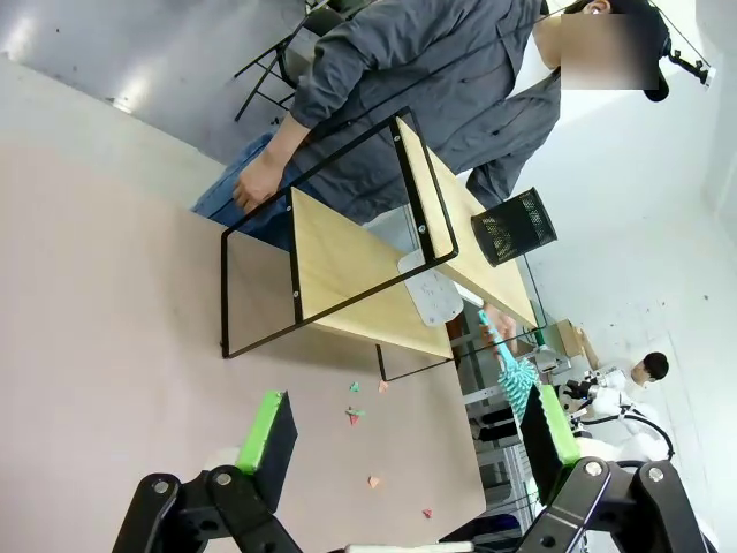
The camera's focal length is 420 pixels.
Operator: Camera-to-point (55, 459) range?
Robot: I'd say 0.312 m.
Operator: Please tell me the depth of point (85, 59) as seen from the camera.
Robot: 1.386 m.
Operator: From where this photo was taken, how far away is point (541, 183)?
Robot: Looks like 2.650 m.
Operator: Report the depth value at point (706, 264).
Robot: I'd say 2.608 m.
Operator: How far away does point (294, 386) sit from the point where this was shot?
Robot: Maybe 0.649 m.
